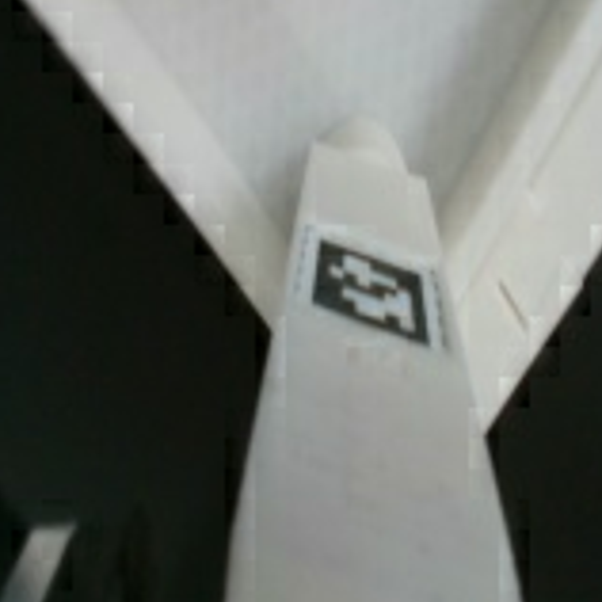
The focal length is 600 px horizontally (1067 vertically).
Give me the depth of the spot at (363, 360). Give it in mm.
approx. 95 mm
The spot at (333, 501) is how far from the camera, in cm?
approx. 7.5 cm
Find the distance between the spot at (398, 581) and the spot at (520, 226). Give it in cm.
approx. 10.3 cm
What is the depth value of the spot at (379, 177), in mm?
approx. 142 mm
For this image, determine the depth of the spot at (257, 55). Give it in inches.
approx. 7.0 in
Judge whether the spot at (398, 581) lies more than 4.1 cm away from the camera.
yes
